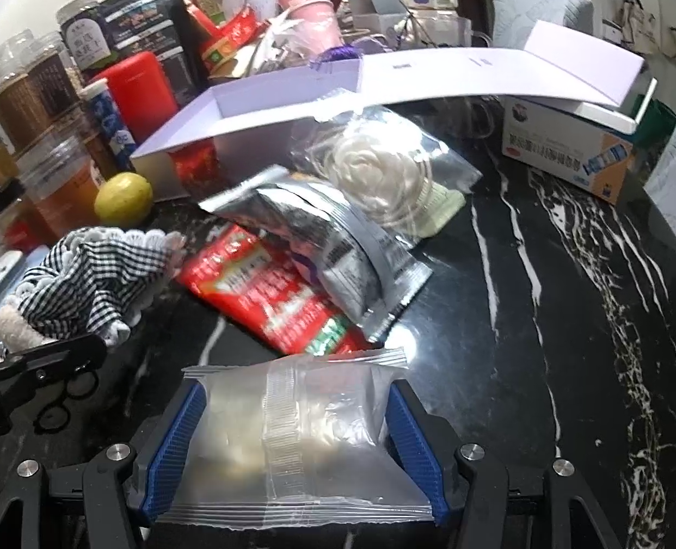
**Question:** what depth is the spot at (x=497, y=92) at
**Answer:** 20.1 centimeters

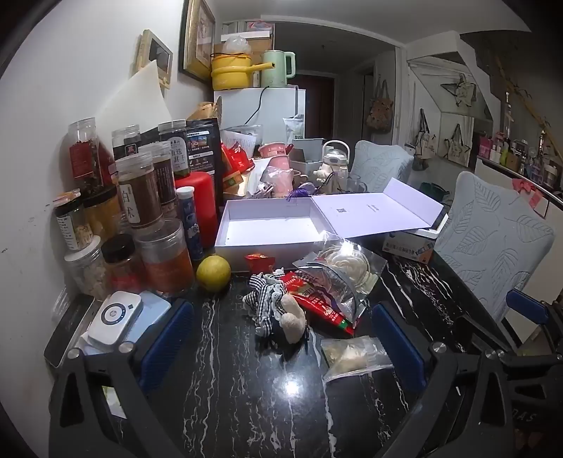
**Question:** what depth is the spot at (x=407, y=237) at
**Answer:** 40.4 centimeters

